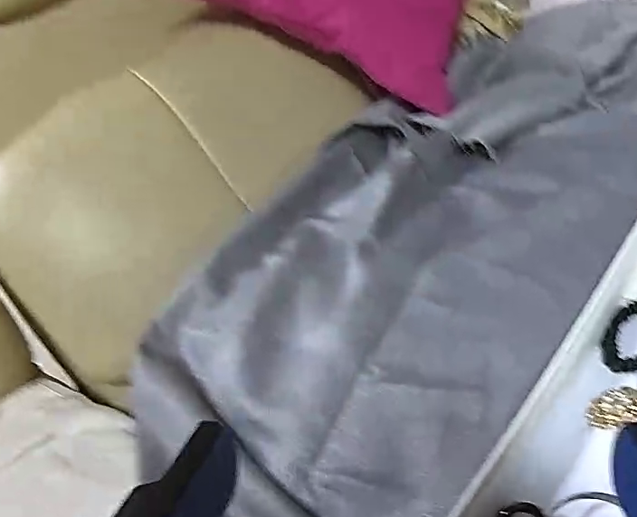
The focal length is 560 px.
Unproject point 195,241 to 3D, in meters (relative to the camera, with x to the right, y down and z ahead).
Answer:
(-0.123, -0.017, 0.549)

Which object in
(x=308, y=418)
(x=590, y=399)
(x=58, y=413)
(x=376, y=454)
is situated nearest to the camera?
(x=590, y=399)

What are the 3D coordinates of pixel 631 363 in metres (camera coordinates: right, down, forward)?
(0.191, 0.065, 0.300)

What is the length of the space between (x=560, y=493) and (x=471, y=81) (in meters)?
0.52

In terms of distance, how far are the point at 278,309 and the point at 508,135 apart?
330 mm

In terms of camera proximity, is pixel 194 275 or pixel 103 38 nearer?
pixel 194 275

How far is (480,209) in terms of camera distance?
1.666ft

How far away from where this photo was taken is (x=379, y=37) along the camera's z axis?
1.939 feet

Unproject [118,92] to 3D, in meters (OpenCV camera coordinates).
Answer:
(-0.226, -0.181, 0.569)

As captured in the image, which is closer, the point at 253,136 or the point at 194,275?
the point at 194,275

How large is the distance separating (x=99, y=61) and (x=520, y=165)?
505mm

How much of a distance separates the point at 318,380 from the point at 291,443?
0.168 feet

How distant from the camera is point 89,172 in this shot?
535mm

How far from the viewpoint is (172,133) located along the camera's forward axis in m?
0.56

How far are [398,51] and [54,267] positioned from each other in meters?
0.44

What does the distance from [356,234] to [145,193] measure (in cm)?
21.8

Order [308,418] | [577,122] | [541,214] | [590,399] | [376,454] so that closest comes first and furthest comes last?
[590,399]
[376,454]
[308,418]
[541,214]
[577,122]

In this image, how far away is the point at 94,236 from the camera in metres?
0.53

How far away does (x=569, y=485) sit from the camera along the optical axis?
0.27m

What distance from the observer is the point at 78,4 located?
2.021 ft

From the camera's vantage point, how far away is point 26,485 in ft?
1.35

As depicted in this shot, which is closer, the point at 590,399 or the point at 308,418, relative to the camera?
the point at 590,399

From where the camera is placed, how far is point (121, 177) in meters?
0.54
